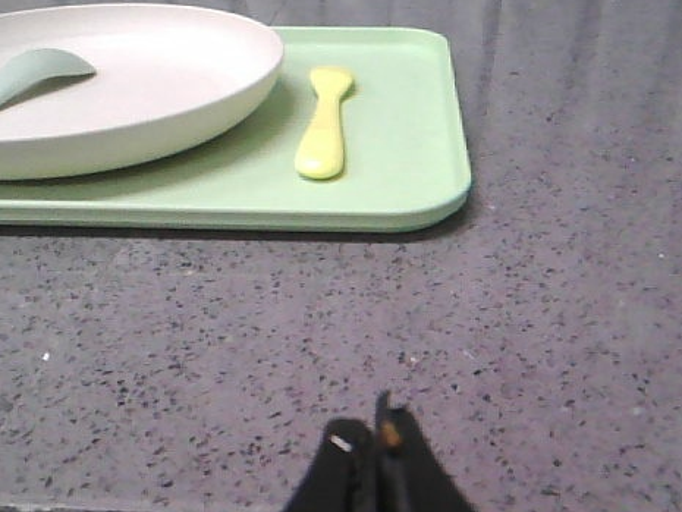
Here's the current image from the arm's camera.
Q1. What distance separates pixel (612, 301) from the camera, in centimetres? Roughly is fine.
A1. About 25 cm.

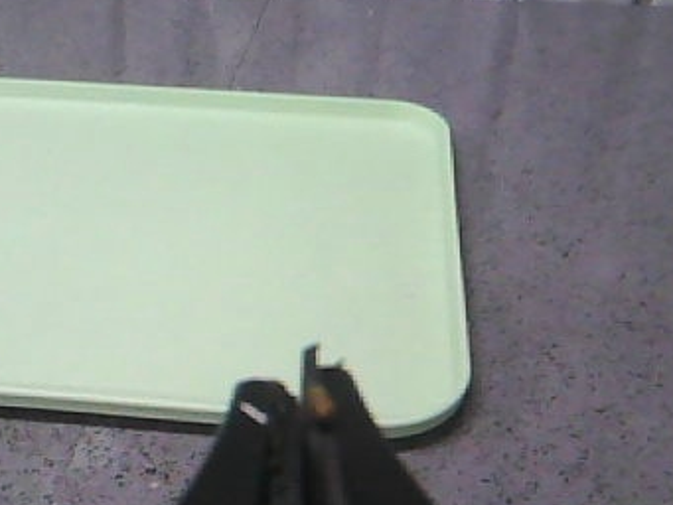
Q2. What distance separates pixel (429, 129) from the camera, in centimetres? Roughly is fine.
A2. About 54 cm.

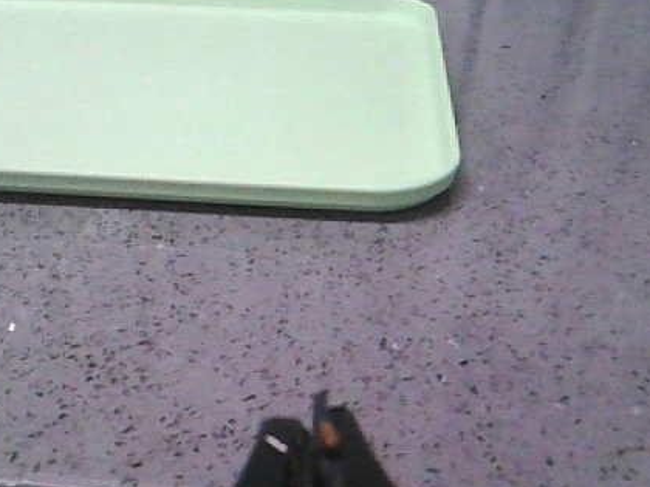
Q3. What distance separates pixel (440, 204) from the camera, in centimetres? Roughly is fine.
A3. About 30 cm.

